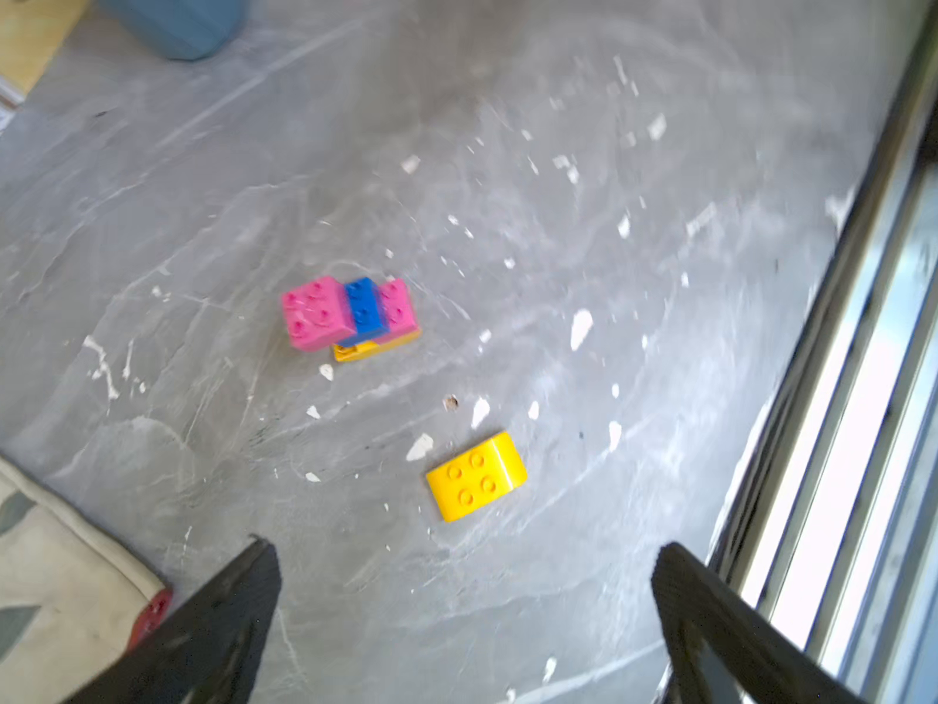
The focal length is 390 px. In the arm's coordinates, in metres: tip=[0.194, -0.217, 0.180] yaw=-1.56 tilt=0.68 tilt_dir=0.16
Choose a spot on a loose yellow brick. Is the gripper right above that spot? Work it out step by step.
Loose yellow brick: pixel (477, 476)
Going straight down, the gripper lands at: (489, 479)
Error right in the image ~ -0.008 m
Error up in the image ~ 0.001 m
Image right, in the arm's axes = (cos(yaw), sin(yaw)) = (cos(-1.56), sin(-1.56)) = (0.011, -1.000)
Image up, in the arm's axes = (-sin(yaw), cos(yaw)) = (1.000, 0.011)
Move = error right * image right + error up * image up = -0.008 * (0.011, -1.000) + 0.001 * (1.000, 0.011) = (0.001, 0.008) m
Goal = tip + move = (0.194, -0.217) + (0.001, 0.008) = (0.195, -0.209) m
Distance to move = sqrt(0.001**2 + 0.008**2) = 0.008 m
Lined up (within 0.02 m)? 0.008 < 0.02, so yes
